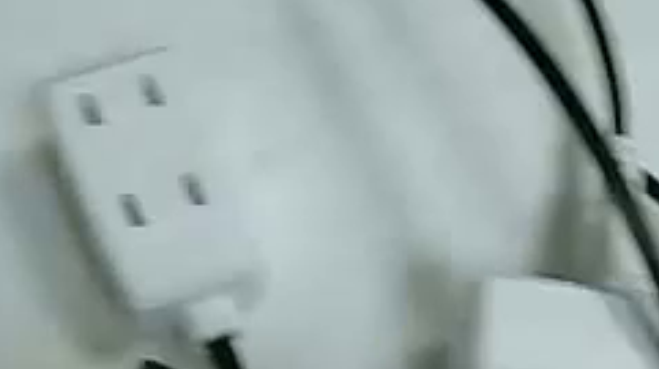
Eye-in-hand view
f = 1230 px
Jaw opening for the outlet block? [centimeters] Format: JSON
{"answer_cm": 2.6}
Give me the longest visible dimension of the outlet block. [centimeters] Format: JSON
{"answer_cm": 5.2}
